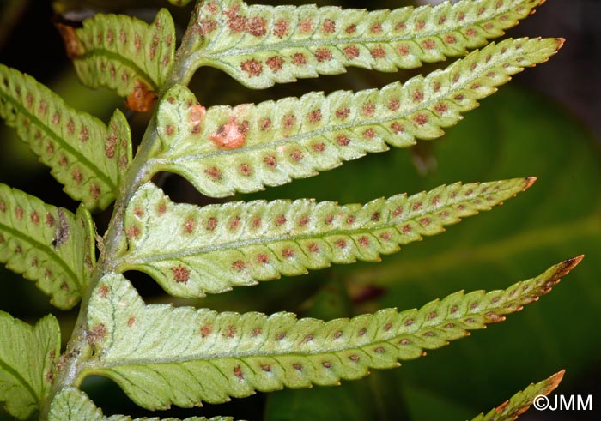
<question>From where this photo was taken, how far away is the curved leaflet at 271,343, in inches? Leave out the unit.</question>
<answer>3.8</answer>
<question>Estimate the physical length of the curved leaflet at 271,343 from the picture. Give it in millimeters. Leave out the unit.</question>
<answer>46</answer>
